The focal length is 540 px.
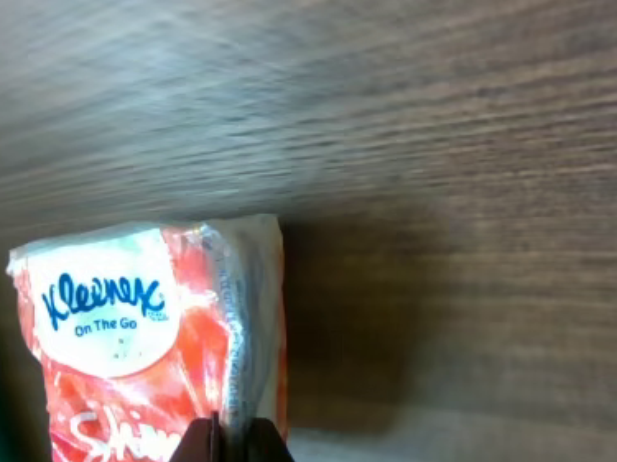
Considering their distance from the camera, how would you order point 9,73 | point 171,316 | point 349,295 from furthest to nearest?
point 9,73 → point 349,295 → point 171,316

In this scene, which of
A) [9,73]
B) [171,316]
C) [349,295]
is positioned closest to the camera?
[171,316]

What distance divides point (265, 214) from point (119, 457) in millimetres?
60

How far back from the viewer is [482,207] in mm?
101

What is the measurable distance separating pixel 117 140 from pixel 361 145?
6.6 centimetres

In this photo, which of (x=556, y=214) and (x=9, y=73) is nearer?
(x=556, y=214)

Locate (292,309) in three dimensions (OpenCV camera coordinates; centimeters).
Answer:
(-0.4, 1.8, 12.3)

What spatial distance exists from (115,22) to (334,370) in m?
0.098

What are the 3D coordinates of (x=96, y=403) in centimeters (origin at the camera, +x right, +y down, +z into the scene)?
(-4.3, 3.5, 10.1)

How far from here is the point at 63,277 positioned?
0.102 metres

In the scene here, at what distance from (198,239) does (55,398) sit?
1.96 inches

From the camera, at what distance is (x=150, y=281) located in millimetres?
95

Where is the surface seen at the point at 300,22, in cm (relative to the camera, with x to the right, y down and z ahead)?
(-0.2, -4.1, 10.8)

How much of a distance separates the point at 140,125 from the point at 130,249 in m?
0.046

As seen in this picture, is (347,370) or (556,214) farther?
(347,370)

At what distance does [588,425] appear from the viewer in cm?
10.2

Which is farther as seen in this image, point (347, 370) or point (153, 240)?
point (347, 370)

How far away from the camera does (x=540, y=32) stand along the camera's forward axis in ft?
0.302

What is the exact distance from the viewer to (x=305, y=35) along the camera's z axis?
108mm

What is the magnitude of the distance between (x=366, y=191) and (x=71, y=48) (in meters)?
0.088

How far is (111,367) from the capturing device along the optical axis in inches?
3.91

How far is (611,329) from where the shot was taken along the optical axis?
97 mm

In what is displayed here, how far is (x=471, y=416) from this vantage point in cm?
11.1
